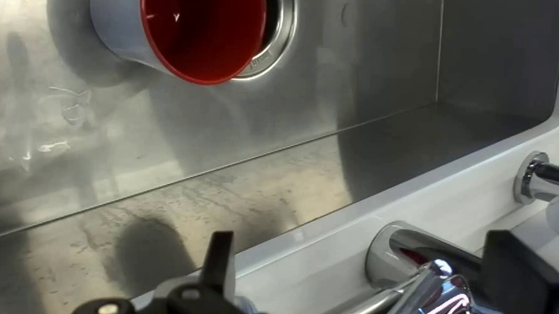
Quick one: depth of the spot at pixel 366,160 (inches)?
Around 17.2 inches
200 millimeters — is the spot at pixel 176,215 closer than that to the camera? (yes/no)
No
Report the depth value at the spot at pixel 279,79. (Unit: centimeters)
Around 45.9 centimeters
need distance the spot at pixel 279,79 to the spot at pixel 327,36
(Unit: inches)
Around 2.9 inches
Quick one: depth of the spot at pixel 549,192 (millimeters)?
Around 433 millimeters
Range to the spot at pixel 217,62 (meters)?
Around 0.318 meters
